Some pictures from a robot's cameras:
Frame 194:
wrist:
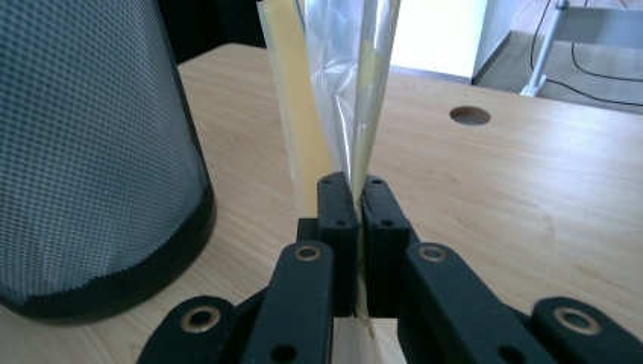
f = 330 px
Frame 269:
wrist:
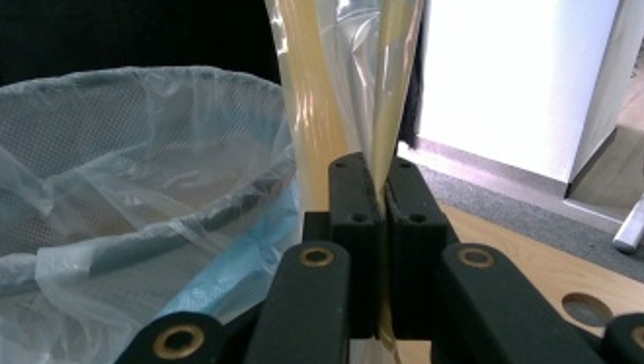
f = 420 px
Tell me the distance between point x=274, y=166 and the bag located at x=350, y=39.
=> 8.0 centimeters
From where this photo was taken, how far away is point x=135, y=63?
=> 122.4 centimeters
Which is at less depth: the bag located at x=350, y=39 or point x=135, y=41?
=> the bag located at x=350, y=39
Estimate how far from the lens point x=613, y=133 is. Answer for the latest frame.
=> 217.6 centimeters
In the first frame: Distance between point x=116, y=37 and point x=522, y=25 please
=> 287.7 centimeters
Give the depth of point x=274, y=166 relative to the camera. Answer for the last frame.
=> 18.9 centimeters
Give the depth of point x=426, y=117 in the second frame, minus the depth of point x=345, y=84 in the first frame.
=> 193.5 centimeters
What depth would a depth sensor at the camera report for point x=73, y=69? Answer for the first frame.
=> 17.3 centimeters
